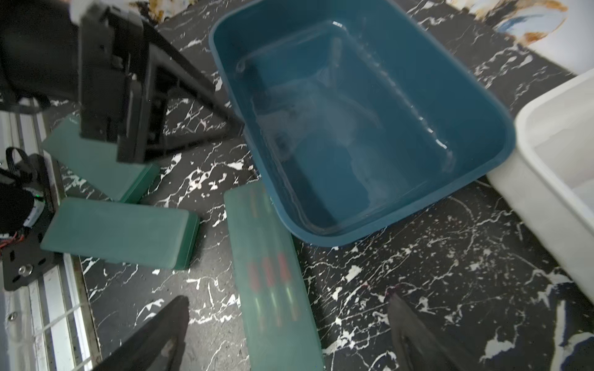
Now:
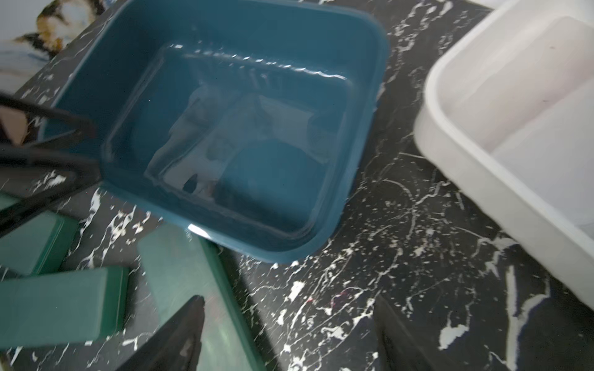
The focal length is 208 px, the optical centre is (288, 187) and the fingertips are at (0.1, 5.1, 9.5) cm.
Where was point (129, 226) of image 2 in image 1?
[205, 182]
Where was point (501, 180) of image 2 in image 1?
[583, 218]
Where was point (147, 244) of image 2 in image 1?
[231, 197]
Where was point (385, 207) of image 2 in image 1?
[447, 221]
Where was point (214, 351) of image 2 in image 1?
[278, 304]
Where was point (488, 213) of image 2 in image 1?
[550, 247]
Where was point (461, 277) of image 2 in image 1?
[512, 299]
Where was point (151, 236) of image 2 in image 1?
[233, 191]
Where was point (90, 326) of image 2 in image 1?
[166, 257]
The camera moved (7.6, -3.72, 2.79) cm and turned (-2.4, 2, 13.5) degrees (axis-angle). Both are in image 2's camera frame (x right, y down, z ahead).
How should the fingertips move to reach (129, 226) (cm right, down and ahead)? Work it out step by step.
In image 1: (205, 182)
Lens distortion: small
Without the rotation = (205, 182) rotated by (2.4, -2, -13.5) degrees = (197, 194)
Disparity in x = 197 - 129 = 68 px
Pixels from centre = 197 - 288 = -91 px
Depth = (focal length * move right - pixels from centre * move ahead) / disparity = (208 * 7.6 - (-91) * 2.79) / 68 = (1580.8 - (-253.89)) / 68 = 1834.69 / 68 = 27.0 cm
Right of the camera ~ -20.6 cm
Down from the camera ~ 4.7 cm
From the fingertips = (right, down, depth) - fingertips = (-20.6, 4.7, 27.0) - (0.1, 5.1, 9.5) = (-20.7, -0.4, 17.5) cm
Between the fingers? no
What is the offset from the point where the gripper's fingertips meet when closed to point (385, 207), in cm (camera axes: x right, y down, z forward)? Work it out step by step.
In image 1: (447, 221)
Lens distortion: small
Without the rotation = (447, 221) rotated by (2.4, -2, -13.5) degrees = (438, 175)
Disparity in x = 438 - 385 = 53 px
Pixels from centre = 438 - 288 = 150 px
Depth = (focal length * move right - pixels from centre * move ahead) / disparity = (208 * 7.6 - 150 * 2.79) / 53 = (1580.8 - 418.5) / 53 = 1162.3 / 53 = 21.9 cm
Right of the camera = (x - centre x) * depth / focal length = (385 - 288) * 21.9 / 208 = 10.2 cm
Down from the camera = (y - centre y) * depth / focal length = (207 - 187) * 21.9 / 208 = 2.1 cm
From the fingertips = (right, down, depth) - fingertips = (10.2, 2.1, 21.9) - (0.1, 5.1, 9.5) = (10.1, -3.0, 12.4) cm
Between the fingers? no
